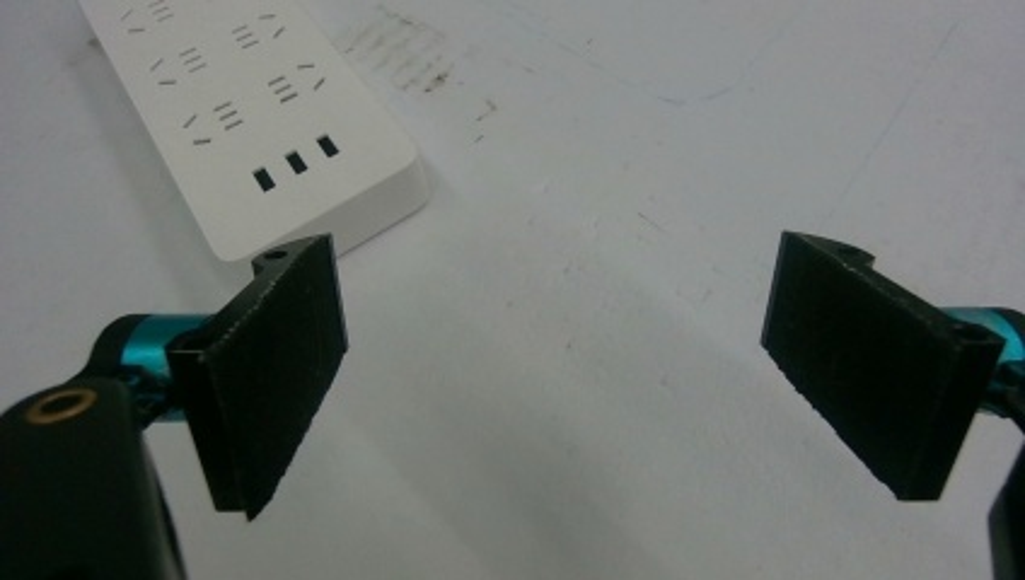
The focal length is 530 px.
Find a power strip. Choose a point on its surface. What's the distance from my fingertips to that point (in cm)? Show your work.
Where the fingertips would meet: pixel (553, 320), depth ≈ 11.2 cm
Power strip: pixel (259, 114), depth ≈ 21.9 cm
Forward = object depth − fingertip depth = 21.9 − 11.2 = 10.7 cm
Right of the fingertips ≈ -11.4 cm
Down from the fingertips ≈ -8.0 cm
Distance = √(forward² + right² + down²) = √(10.7² + (-11.4)² + (-8.0)²) = 17.6 cm
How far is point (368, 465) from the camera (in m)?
0.183
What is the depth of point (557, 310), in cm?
20.8
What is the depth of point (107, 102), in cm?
26.5
